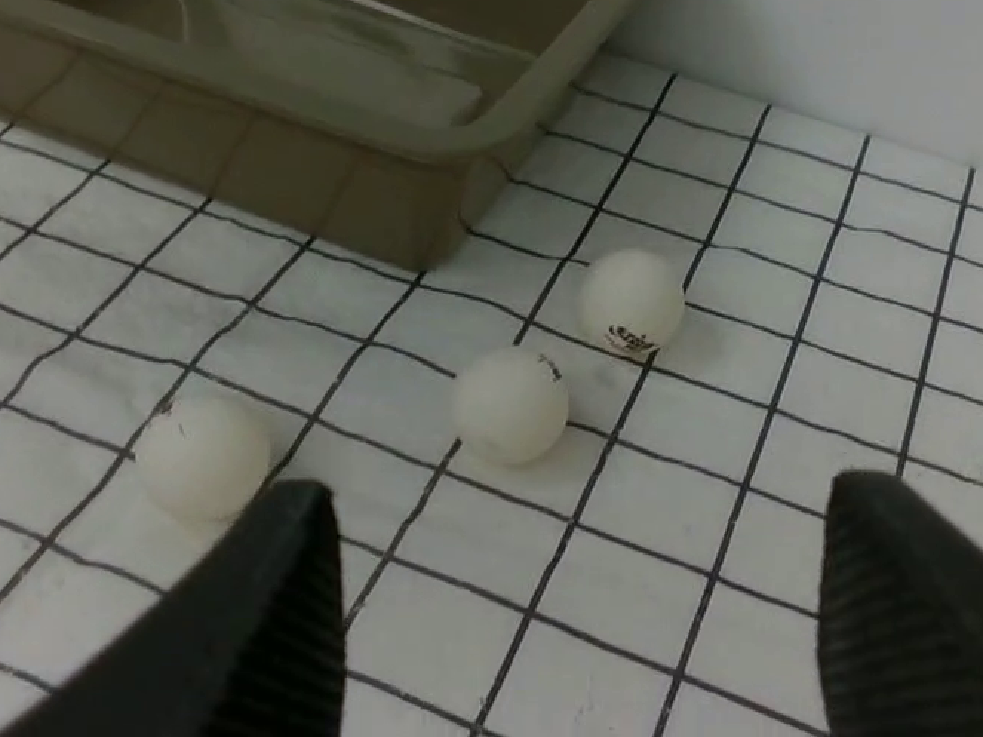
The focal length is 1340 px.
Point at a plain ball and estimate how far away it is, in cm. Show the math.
Position in the image: (510, 390)
Edges: (510, 347), (510, 464)
Apparent span = 464 − 347 = 117 px
Actual span ≈ 3.6 cm
Distance = focal length × actual span ÷ apparent span = 1340 × 3.6 ÷ 117 = 41.2 cm
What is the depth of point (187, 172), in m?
0.471
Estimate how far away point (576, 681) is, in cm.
36.9
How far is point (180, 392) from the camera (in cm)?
42.1
